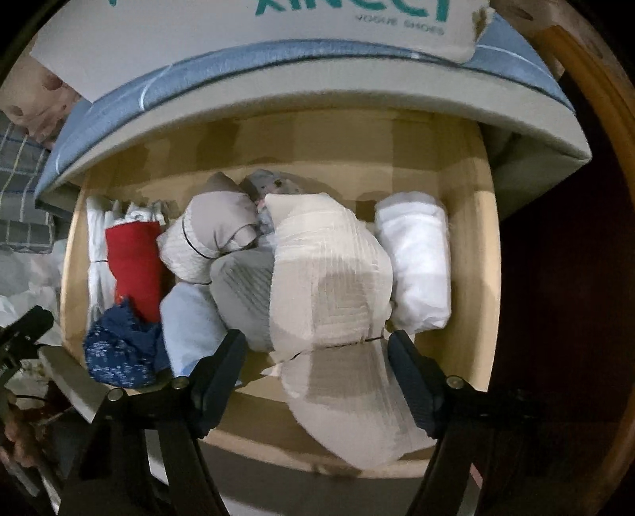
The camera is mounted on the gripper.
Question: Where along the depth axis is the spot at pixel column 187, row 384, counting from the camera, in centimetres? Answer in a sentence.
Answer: I'd say 7.1 cm.

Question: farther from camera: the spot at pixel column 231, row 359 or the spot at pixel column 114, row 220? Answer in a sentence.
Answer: That's the spot at pixel column 114, row 220.

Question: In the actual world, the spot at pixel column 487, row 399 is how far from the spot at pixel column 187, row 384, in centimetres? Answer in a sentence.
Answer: I get 10.7 cm.

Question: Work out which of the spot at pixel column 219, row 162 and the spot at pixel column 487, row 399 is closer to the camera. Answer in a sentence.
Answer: The spot at pixel column 487, row 399 is in front.

